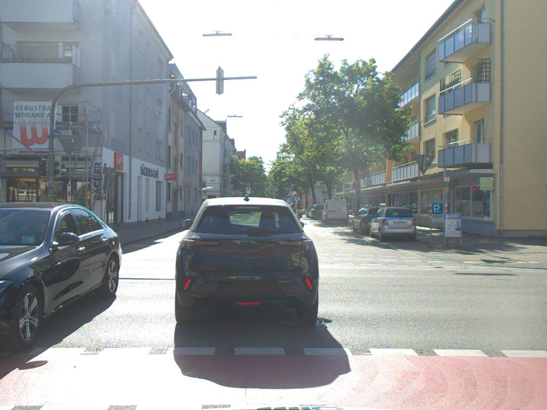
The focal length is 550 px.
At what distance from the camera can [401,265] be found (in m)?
13.7

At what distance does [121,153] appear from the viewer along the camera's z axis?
94.8 ft

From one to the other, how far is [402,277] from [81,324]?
22.0 ft

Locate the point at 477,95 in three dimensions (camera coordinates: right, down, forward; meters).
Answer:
(9.81, -5.03, 26.60)

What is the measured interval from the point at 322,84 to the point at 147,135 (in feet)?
38.7

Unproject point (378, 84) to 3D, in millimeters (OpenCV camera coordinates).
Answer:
(6776, -7377, 35503)

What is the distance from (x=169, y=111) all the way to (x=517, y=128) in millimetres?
27732

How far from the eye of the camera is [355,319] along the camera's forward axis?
7161mm

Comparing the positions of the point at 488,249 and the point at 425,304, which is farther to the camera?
the point at 488,249

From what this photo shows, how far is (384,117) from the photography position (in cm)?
3200

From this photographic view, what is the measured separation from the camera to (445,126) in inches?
1316

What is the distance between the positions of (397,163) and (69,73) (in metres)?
30.3

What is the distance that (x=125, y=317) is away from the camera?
7202 millimetres

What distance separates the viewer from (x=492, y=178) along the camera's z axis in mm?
26346

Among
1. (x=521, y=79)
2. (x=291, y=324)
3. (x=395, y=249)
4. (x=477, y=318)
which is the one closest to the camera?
(x=291, y=324)

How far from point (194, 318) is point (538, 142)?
2431 centimetres

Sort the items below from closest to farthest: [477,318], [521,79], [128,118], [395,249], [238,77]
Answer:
[477,318], [238,77], [395,249], [521,79], [128,118]

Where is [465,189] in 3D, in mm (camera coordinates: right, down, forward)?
(11070, -854, 31798)

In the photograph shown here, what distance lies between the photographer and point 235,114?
159 ft

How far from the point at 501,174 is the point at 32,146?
21.3 meters

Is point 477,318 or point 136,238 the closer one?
point 477,318

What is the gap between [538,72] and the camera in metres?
26.2

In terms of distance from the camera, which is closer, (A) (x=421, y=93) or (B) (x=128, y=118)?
(B) (x=128, y=118)
